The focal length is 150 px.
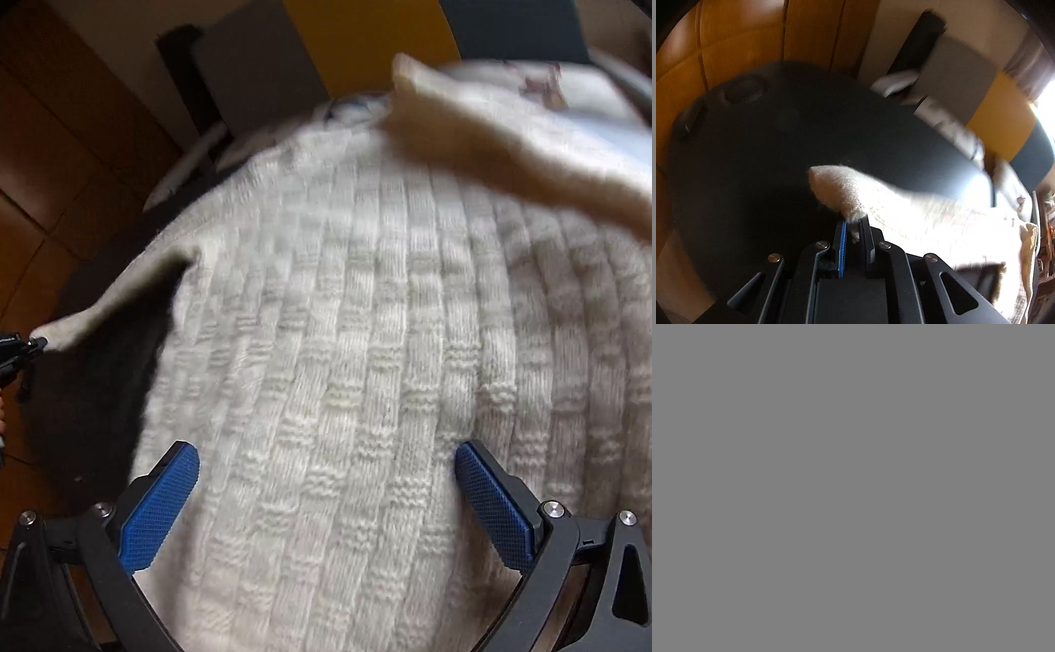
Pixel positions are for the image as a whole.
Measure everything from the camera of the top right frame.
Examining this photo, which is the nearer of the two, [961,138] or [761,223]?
[761,223]

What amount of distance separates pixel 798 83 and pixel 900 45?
38.17 inches

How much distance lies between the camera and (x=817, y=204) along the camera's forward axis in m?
0.182

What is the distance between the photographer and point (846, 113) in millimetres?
283

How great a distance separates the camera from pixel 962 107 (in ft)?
2.143

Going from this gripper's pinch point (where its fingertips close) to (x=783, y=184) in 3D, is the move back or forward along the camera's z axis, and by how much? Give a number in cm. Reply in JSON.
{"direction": "forward", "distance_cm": 5.2}

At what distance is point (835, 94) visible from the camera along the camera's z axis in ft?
1.027

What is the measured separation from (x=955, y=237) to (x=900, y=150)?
0.182 meters

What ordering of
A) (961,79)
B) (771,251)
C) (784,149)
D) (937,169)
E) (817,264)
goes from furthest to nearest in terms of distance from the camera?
(961,79), (937,169), (784,149), (771,251), (817,264)

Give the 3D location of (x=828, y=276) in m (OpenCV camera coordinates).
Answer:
(-0.013, 0.052, 0.063)

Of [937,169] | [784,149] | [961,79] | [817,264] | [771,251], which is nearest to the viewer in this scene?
[817,264]

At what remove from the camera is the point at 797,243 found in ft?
0.496

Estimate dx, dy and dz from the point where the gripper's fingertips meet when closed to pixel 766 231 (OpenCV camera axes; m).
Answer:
(-0.101, 0.033, 0.017)

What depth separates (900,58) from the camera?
72.8cm

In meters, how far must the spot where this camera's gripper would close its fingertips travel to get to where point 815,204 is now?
0.069

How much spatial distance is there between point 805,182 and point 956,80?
0.921 metres

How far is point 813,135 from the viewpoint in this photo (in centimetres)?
23.5

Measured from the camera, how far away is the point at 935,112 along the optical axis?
1.968ft

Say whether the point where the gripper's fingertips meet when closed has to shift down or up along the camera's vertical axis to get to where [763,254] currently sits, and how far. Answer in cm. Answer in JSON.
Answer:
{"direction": "down", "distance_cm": 5.7}

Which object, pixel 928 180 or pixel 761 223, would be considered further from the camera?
pixel 928 180

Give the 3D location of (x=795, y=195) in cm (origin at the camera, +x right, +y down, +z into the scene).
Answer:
(-7.3, 2.8, 17.9)

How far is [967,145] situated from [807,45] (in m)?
0.972

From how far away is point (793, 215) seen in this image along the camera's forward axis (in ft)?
0.549

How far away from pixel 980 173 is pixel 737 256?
556 millimetres

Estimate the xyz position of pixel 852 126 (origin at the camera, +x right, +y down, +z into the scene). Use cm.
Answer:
(-0.3, -8.3, 26.6)

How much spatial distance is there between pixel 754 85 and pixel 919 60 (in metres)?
0.874

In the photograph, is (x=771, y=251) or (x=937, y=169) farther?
(x=937, y=169)
